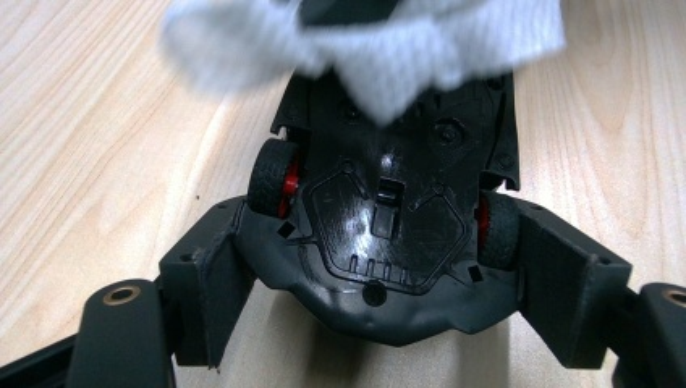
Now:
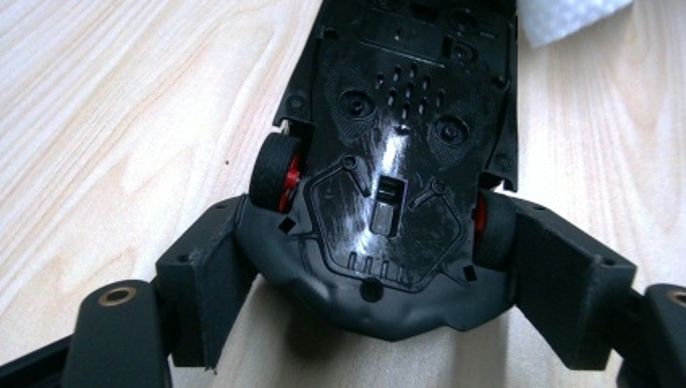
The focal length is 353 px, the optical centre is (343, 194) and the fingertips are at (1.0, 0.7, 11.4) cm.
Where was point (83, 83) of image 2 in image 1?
[61, 128]
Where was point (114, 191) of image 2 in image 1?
[90, 234]
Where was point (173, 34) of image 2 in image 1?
[146, 73]
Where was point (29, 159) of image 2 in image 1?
[11, 207]
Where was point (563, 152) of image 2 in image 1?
[531, 162]
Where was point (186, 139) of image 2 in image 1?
[159, 177]
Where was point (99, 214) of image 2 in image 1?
[76, 257]
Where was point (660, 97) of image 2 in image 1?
[627, 99]
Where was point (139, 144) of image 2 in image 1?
[114, 185]
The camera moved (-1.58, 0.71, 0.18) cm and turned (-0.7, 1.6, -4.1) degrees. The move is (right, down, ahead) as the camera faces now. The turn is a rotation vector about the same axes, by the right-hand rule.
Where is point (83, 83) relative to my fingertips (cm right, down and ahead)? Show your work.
Match in image 1: (61, 128)
Lens distortion: small
Without the rotation = (61, 128) rotated by (0.7, -1.6, 4.1) degrees = (49, 101)
Shift in x = 49 - 83 = -34 px
Pixels from centre = 49 - 343 = -294 px
Depth = (focal length · move right - pixels from centre · move ahead) / shift = (353 · (-1.58) - (-294) · 0.18) / (-34) = (-557.74 - (-52.92)) / (-34) = -504.82 / (-34) = 14.8 cm
Right of the camera ≈ -11.0 cm
Down from the camera ≈ -4.8 cm
Offset = (right, down, depth) - fingertips = (-11.0, -4.8, 14.8) - (1.0, 0.7, 11.4) = (-12.0, -5.5, 3.4) cm
Is that point where the fingertips would close? no
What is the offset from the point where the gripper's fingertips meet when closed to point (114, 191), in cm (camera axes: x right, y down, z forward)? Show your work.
Match in image 1: (90, 234)
Lens distortion: small
Without the rotation = (90, 234) rotated by (0.7, -1.6, 4.1) degrees = (73, 212)
Shift in x = 73 - 114 = -41 px
Pixels from centre = 73 - 343 = -270 px
Depth = (focal length · move right - pixels from centre · move ahead) / shift = (353 · (-1.58) - (-270) · 0.18) / (-41) = (-557.74 - (-48.6)) / (-41) = -509.14 / (-41) = 12.4 cm
Right of the camera = (x - centre x) · depth / focal length = (114 - 343) · 12.4 / 353 = -8.0 cm
Down from the camera = (y - centre y) · depth / focal length = (191 - 194) · 12.4 / 353 = -0.1 cm
Offset = (right, down, depth) - fingertips = (-8.0, -0.1, 12.4) - (1.0, 0.7, 11.4) = (-9.0, -0.8, 1.0) cm
Is that point where the fingertips would close? no
